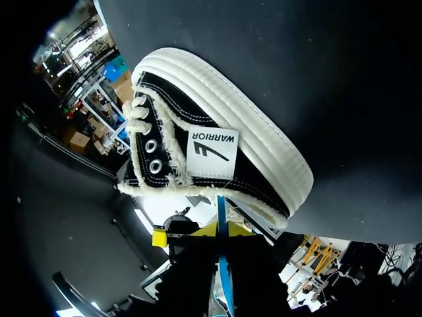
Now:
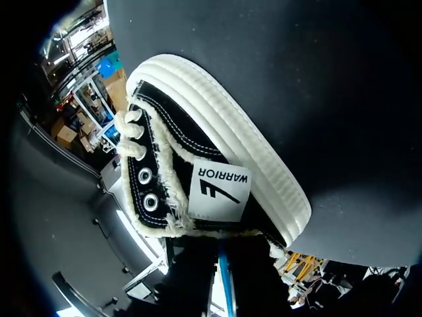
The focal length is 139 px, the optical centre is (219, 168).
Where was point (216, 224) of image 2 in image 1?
[210, 181]
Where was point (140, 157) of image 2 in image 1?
[146, 132]
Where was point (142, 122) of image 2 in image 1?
[147, 105]
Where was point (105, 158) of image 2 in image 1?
[120, 160]
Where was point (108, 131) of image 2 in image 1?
[121, 133]
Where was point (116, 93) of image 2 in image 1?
[124, 93]
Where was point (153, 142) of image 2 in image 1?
[157, 119]
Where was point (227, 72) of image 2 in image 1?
[213, 54]
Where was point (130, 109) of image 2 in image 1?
[136, 96]
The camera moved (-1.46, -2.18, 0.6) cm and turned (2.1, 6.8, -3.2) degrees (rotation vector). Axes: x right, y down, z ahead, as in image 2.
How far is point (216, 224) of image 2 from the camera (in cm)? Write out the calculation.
In image 1: (210, 181)
Lens distortion: small
With the camera's turn undone = (210, 181) rotated by (-2.1, -6.8, 3.2) degrees = (192, 185)
Parallax in y = 185 − 224 = -39 px
Pixels from centre = 185 − 168 = 17 px
Depth = (focal length × move down − pixels from centre × move ahead) / parallax = (139 × (-2.18) − 17 × 0.6) / (-39) = (-303.02 − 10.2) / (-39) = -313.22 / (-39) = 8.0 cm
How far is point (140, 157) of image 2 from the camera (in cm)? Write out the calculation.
In image 1: (146, 132)
Lens distortion: too large to triangulate
Estimated depth ≈ 9.0 cm
